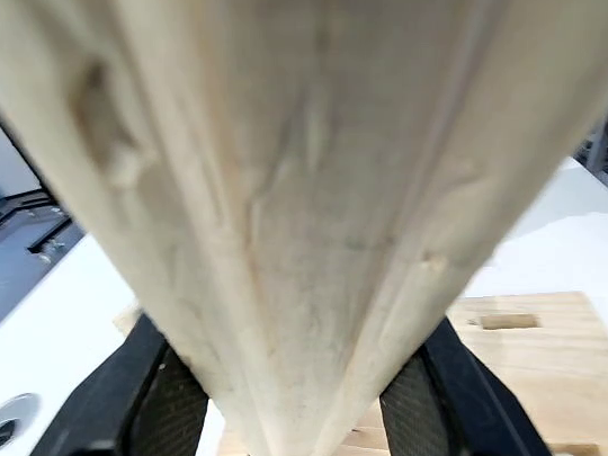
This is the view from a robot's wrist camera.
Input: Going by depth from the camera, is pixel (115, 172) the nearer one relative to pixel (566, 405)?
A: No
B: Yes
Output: B
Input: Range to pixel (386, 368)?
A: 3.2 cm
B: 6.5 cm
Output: B
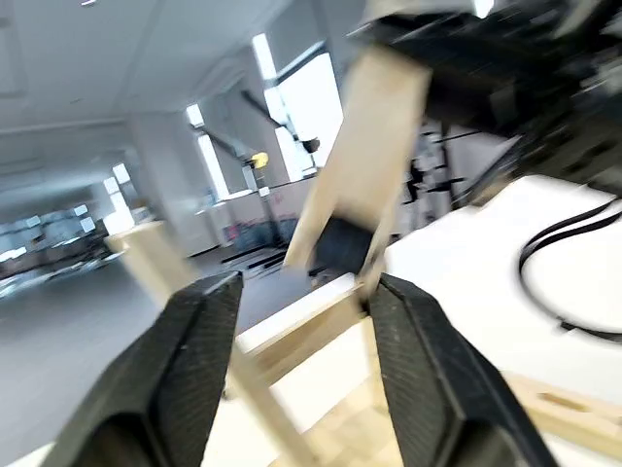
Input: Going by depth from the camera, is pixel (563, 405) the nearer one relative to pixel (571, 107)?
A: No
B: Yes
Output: A
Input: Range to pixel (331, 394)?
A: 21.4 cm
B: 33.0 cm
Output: B
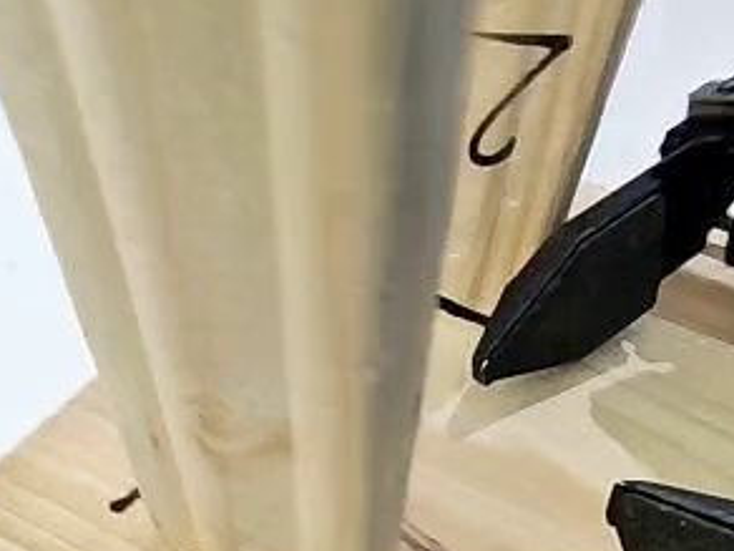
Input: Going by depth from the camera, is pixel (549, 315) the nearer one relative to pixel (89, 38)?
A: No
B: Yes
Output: A
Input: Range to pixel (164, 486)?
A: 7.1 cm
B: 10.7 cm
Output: B
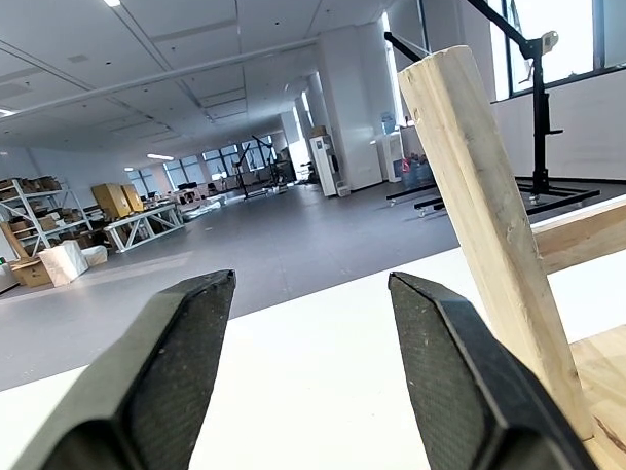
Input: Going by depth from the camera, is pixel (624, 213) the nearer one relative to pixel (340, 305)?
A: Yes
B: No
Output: A
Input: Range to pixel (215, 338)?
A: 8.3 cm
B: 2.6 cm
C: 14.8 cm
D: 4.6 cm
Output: A
